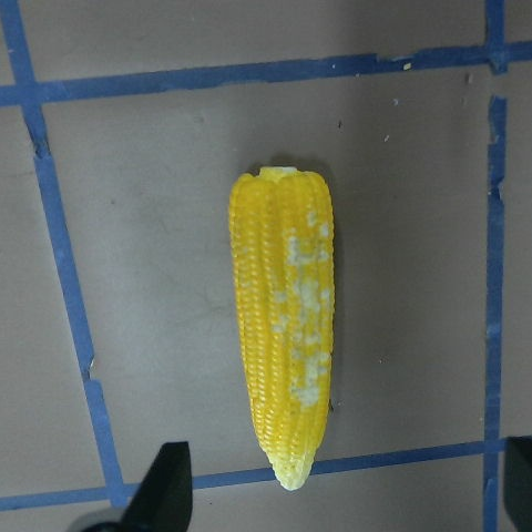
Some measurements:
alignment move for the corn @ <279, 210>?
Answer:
0.9 inches left / 3.0 inches up
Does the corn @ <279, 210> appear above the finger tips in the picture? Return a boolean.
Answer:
True
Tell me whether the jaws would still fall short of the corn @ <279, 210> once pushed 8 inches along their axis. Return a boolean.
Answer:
False
